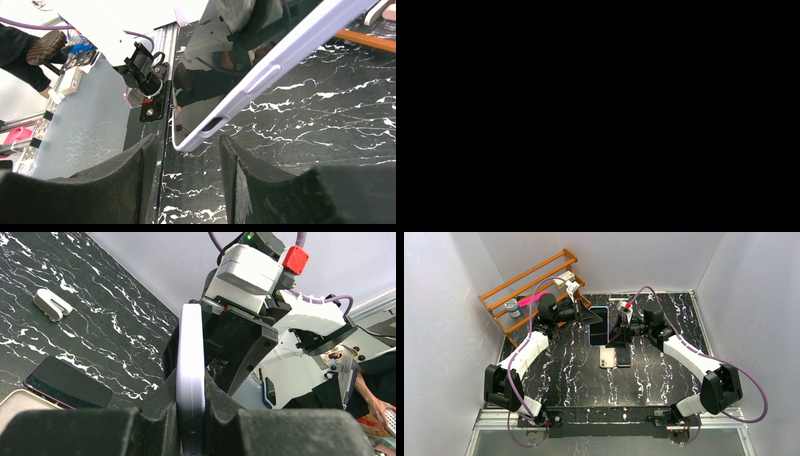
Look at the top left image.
How far do the arm's fingertips sit from the port cutout at column 212, row 123 in mm? Number only.
50
